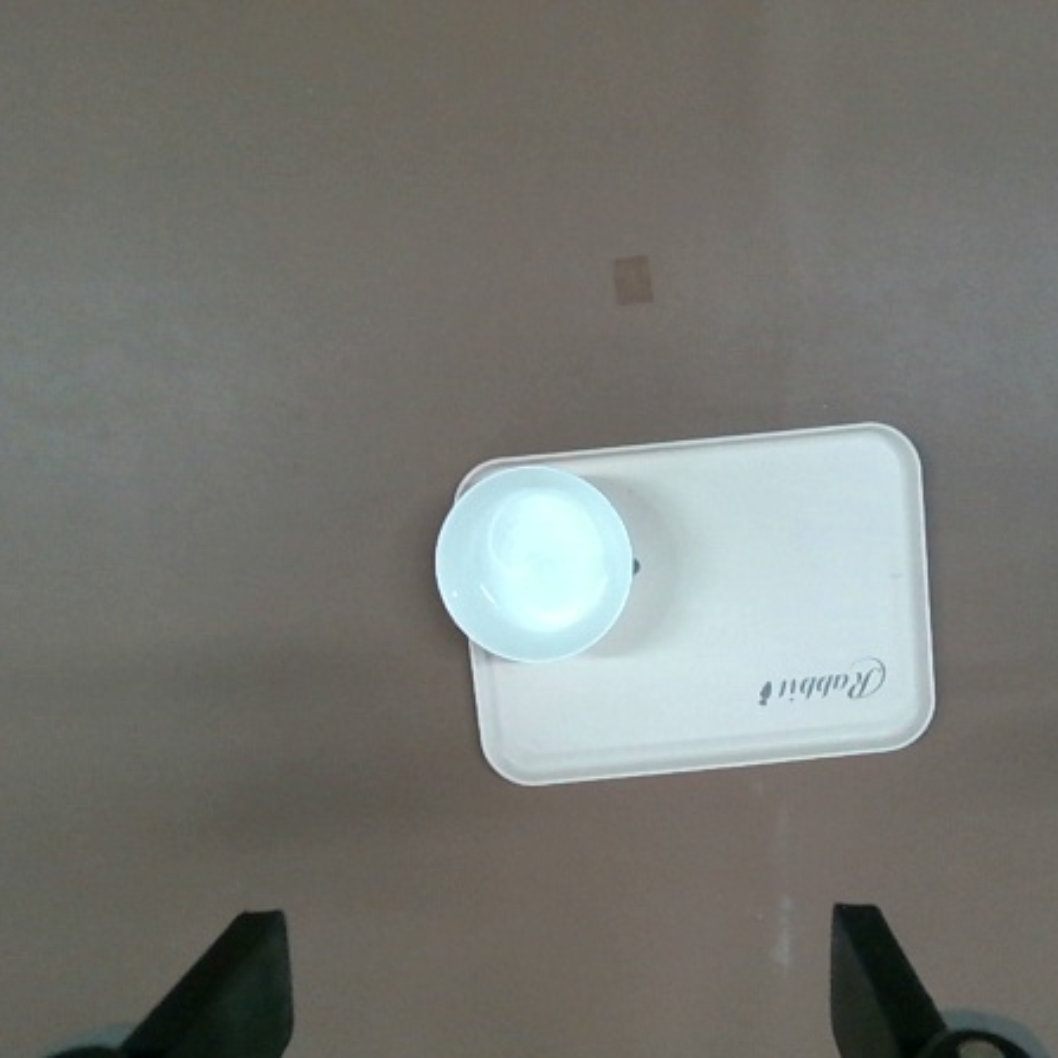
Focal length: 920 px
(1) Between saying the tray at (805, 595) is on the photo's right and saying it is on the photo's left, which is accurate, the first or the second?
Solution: The first
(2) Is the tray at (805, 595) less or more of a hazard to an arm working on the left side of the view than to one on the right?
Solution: Less
